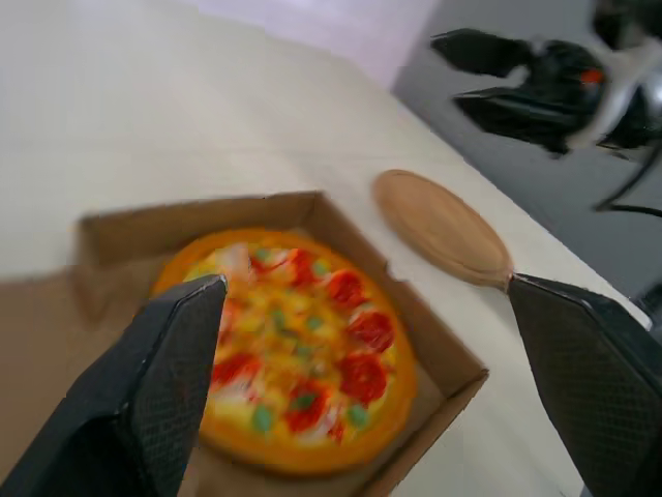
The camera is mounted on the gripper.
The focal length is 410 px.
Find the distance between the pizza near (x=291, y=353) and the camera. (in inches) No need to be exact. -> 9 in
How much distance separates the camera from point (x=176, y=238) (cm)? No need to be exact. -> 26 cm
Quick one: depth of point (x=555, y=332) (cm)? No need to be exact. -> 8 cm
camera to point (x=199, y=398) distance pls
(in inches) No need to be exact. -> 3 in
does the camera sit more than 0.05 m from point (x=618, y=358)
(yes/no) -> Yes
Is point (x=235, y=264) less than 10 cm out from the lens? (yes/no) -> No
